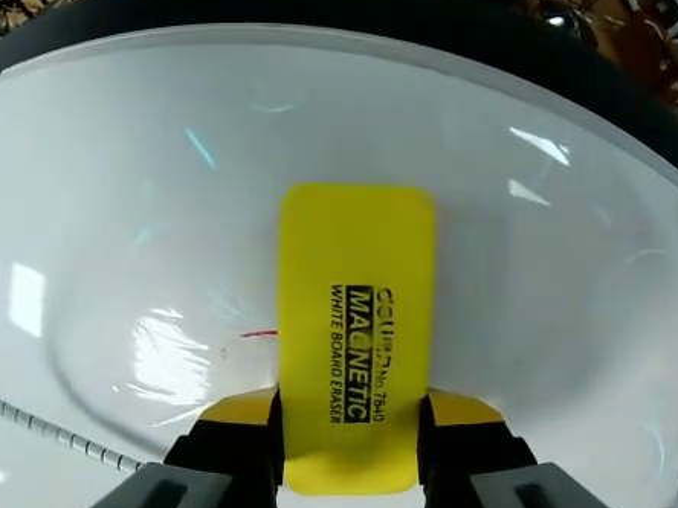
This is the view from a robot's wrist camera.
Query: Distance of the point at x=246, y=206 from the lens? Measure in millimetres.
Result: 127 mm
Query: Please report the distance between the lens and the point at x=335, y=382. Measure in millimetres.
Result: 86 mm
Query: Tell me which of the point at x=329, y=276 and the point at x=521, y=328 sits nearer to the lens.
Result: the point at x=329, y=276
Query: For the log: distance between the point at x=297, y=318 and the point at x=335, y=382? Measure in millimetres.
Result: 21 mm
Query: What distance is the point at x=297, y=318 from the camera at? Measure in millimetres.
Result: 88 mm
Query: Give me the depth of the point at x=339, y=447. Measure in millimetres.
Result: 86 mm
Query: How far off is the point at x=329, y=127 from whoever took this picture? Measure in millimetres.
Result: 131 mm
